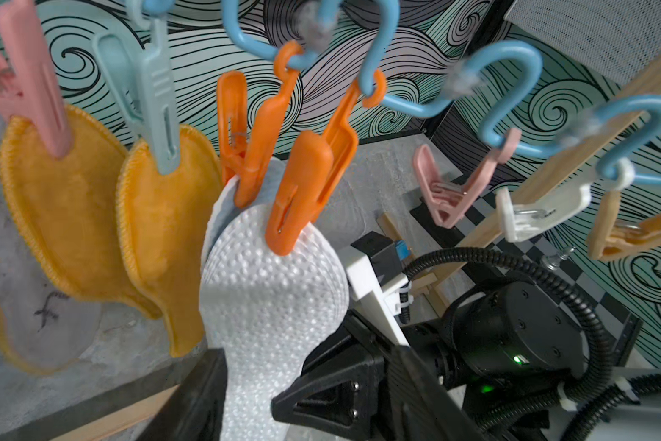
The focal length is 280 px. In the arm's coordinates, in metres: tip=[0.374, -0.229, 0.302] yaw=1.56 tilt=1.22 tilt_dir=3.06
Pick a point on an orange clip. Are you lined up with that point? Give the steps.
Orange clip: at (301, 197)
Where the gripper would land if lowered vertically: (267, 424)
Error right in the picture ≈ -0.007 m (measured in the arm's xy plane; from this camera angle, the point appears right of the landing spot)
Error up in the picture ≈ 0.038 m
Picture right, in the arm's axes = (cos(yaw), sin(yaw)) = (cos(1.56), sin(1.56)) = (0.011, 1.000)
Picture up, in the arm's axes = (-sin(yaw), cos(yaw)) = (-1.000, 0.011)
Move = error right * picture right + error up * picture up = -0.007 * (0.011, 1.000) + 0.038 * (-1.000, 0.011) = (-0.038, -0.007) m
Goal = tip + move = (0.374, -0.229) + (-0.038, -0.007) = (0.336, -0.236) m
Distance to move = sqrt((-0.038)^2 + (-0.007)^2) = 0.039 m
Lined up (within 0.02 m)? 0.039 >= 0.02, so no
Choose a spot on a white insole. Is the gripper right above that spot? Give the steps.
White insole: at (270, 290)
Where the gripper would land if lowered vertically: (267, 424)
Error right in the picture ≈ -0.012 m
Error up in the picture ≈ 0.036 m
Picture right, in the arm's axes = (cos(yaw), sin(yaw)) = (cos(1.56), sin(1.56)) = (0.011, 1.000)
Picture up, in the arm's axes = (-sin(yaw), cos(yaw)) = (-1.000, 0.011)
Move = error right * picture right + error up * picture up = -0.012 * (0.011, 1.000) + 0.036 * (-1.000, 0.011) = (-0.036, -0.012) m
Goal = tip + move = (0.374, -0.229) + (-0.036, -0.012) = (0.338, -0.241) m
Distance to move = sqrt((-0.036)^2 + (-0.012)^2) = 0.038 m
Lined up (within 0.02 m)? 0.038 >= 0.02, so no
